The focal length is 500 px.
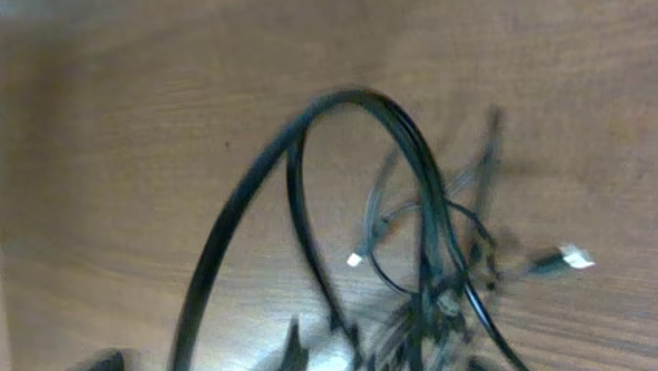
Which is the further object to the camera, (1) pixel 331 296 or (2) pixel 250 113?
(2) pixel 250 113

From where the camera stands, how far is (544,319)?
30.7 centimetres

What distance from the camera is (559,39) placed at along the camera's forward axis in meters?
0.294

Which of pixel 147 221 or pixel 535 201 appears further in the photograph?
pixel 147 221

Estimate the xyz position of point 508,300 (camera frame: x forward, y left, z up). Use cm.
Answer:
(32.0, -11.2, -7.2)

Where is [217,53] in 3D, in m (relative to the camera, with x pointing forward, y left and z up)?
(0.469, 0.106, 0.124)

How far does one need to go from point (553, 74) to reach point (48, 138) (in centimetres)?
66.2

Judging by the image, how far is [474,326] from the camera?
334 millimetres

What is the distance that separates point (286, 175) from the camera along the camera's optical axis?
0.415 meters

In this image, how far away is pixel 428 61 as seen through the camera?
0.343 metres

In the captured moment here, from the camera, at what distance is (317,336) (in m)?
0.416

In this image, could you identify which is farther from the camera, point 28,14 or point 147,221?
point 28,14

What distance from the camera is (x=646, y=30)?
26.9 centimetres

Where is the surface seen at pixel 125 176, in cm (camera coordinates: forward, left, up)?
(57.8, 24.0, 1.0)

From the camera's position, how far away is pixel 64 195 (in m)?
0.674

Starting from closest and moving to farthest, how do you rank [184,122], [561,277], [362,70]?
[561,277] → [362,70] → [184,122]

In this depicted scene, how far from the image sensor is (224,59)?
1.514ft

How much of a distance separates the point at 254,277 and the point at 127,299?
0.752 ft

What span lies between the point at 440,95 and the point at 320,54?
10.8cm

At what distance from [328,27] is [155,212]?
11.41 inches

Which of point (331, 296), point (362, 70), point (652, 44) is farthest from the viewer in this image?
point (331, 296)

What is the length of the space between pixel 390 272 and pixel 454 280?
50mm

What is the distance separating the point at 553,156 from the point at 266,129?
23.2 centimetres
